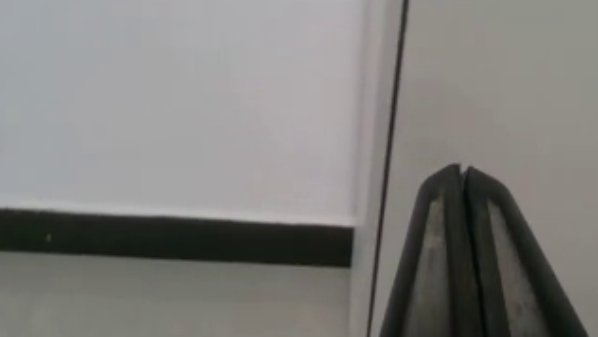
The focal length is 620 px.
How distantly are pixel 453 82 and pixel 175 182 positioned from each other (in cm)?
48.7

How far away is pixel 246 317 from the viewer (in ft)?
2.447

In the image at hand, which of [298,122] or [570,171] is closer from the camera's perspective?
[570,171]

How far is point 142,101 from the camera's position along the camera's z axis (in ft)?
2.284

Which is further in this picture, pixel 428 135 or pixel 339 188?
pixel 339 188

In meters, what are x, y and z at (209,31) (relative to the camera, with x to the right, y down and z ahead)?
(-0.083, -0.132, 0.639)

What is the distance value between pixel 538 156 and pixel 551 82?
0.167 feet

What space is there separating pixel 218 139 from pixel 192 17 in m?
0.138

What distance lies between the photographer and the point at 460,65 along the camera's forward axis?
1.061 feet

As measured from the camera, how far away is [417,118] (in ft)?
1.128

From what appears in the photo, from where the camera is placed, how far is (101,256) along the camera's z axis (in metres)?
0.820

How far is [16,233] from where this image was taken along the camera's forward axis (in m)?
0.812

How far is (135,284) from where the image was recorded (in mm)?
788

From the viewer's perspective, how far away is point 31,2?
25.33 inches

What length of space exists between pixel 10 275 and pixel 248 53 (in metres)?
0.413

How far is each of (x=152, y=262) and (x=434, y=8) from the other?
0.597m

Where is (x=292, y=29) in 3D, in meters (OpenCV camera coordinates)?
(-0.004, -0.135, 0.626)

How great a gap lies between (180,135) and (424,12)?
45.5 cm

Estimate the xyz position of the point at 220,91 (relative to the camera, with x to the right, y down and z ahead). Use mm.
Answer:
(-78, -79, 678)

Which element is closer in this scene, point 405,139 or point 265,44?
point 405,139

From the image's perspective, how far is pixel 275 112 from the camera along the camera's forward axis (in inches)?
26.96
